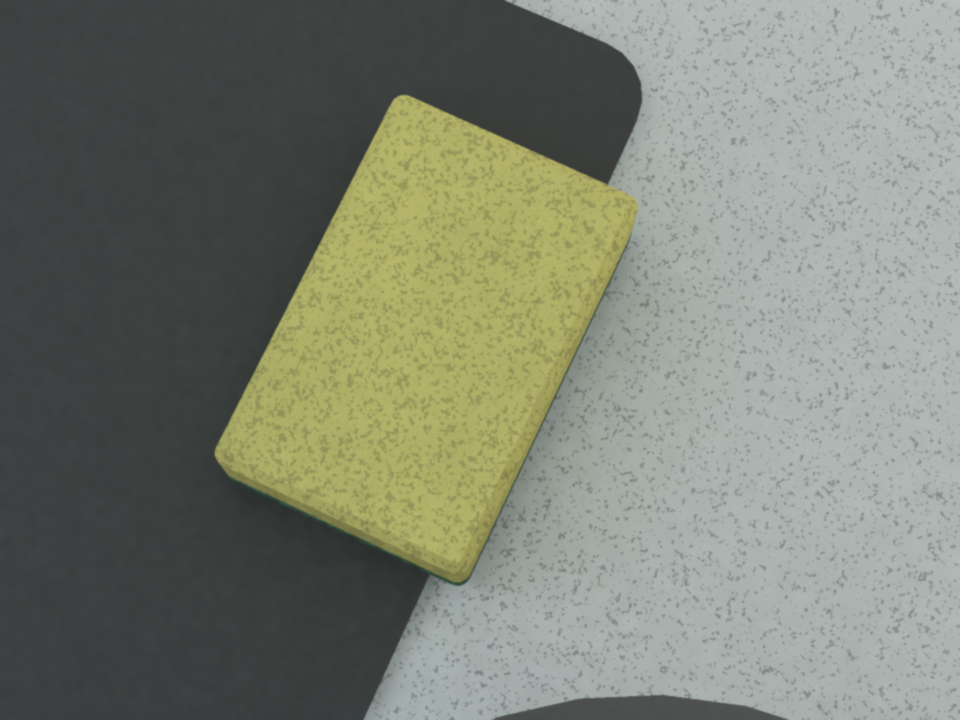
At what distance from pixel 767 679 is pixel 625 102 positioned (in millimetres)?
129

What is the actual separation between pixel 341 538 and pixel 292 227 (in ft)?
0.226

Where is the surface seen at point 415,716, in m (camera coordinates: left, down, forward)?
(0.013, 0.074, 0.413)

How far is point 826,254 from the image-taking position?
0.435 metres

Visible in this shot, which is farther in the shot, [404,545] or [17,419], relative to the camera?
[17,419]

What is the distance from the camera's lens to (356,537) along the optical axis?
1.356ft

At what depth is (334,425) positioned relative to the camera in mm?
399

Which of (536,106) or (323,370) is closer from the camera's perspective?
(323,370)

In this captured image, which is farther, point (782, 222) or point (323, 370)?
point (782, 222)

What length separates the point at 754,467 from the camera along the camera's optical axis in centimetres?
42.4

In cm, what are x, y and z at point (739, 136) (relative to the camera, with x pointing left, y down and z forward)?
(-5.7, -4.9, 44.1)

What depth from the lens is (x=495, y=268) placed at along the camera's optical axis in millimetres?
406

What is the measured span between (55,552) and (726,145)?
169mm

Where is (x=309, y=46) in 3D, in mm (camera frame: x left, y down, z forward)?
(38, -70, 443)

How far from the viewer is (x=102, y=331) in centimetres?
42.8

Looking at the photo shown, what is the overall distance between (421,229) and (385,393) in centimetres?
3.5

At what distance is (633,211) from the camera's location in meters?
0.410

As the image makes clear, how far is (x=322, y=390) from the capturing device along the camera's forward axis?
1.314 ft

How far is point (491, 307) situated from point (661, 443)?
5.1 cm

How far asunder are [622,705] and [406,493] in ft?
0.708

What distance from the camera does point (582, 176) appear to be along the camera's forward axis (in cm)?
41.2
